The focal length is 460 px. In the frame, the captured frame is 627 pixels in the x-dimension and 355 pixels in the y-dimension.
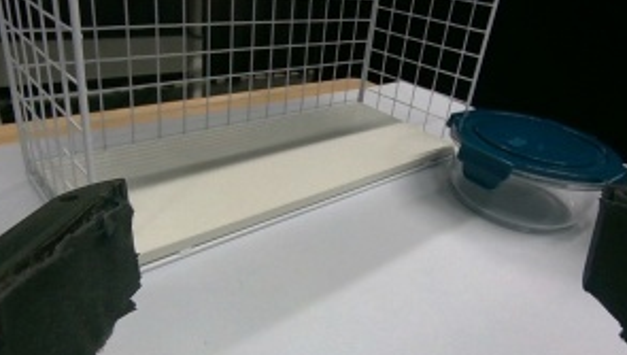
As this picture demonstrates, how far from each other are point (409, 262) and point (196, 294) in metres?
0.155

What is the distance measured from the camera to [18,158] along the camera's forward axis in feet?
1.335

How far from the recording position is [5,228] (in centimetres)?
31.7

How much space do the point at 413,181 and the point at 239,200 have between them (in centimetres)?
18.9

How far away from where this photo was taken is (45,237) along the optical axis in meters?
0.068

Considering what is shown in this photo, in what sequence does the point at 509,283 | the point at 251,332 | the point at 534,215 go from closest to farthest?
the point at 251,332
the point at 509,283
the point at 534,215

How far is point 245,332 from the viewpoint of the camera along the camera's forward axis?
10.29 inches

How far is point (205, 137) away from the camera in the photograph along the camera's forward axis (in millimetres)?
455

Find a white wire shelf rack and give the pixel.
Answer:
[228, 56]

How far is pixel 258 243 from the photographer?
1.113 ft

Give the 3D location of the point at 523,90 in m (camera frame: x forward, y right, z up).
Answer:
(0.788, 0.361, 0.150)

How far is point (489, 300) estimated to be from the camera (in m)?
0.313

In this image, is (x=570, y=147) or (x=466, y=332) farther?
(x=570, y=147)

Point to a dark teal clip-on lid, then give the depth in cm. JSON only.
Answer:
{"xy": [534, 168], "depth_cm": 36.0}

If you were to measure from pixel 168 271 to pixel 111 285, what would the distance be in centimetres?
23.1

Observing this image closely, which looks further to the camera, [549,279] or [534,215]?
[534,215]

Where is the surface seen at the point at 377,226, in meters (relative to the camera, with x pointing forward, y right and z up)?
(0.380, 0.053, -0.040)

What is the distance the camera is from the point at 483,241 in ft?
1.247

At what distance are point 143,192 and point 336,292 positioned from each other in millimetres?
166
